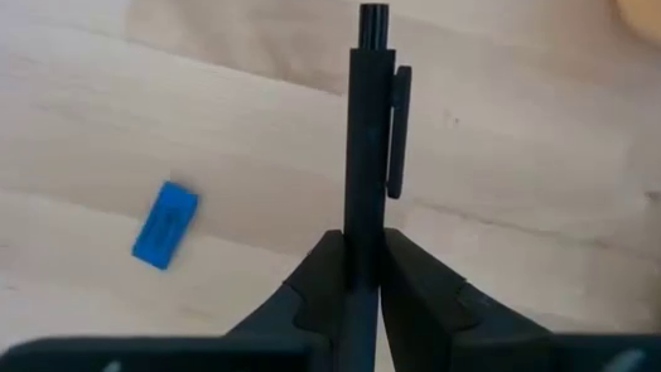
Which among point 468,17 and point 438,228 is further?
point 438,228

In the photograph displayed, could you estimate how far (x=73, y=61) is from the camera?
21.4cm

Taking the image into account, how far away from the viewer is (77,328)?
9.62 inches

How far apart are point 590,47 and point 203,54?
0.664ft

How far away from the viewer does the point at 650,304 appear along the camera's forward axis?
237 millimetres

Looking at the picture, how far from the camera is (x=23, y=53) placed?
0.701 feet

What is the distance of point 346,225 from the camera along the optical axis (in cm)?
9.8

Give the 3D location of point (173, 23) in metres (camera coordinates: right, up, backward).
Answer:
(-0.082, 0.084, -0.210)

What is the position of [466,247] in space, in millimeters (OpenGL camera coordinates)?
(77, -35, -232)

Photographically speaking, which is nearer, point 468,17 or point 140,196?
point 468,17

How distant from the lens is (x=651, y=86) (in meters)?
0.213

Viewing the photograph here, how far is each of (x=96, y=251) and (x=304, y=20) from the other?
0.572 ft

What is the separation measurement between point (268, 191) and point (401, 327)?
6.01 inches

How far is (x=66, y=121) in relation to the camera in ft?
0.724

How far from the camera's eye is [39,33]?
0.694ft

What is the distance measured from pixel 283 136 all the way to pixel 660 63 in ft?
0.664

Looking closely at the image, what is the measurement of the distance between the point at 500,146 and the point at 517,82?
35 mm

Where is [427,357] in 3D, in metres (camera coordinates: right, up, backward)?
(0.017, -0.029, -0.071)

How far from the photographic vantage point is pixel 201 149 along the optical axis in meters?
0.223

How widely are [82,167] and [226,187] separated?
8.0 cm
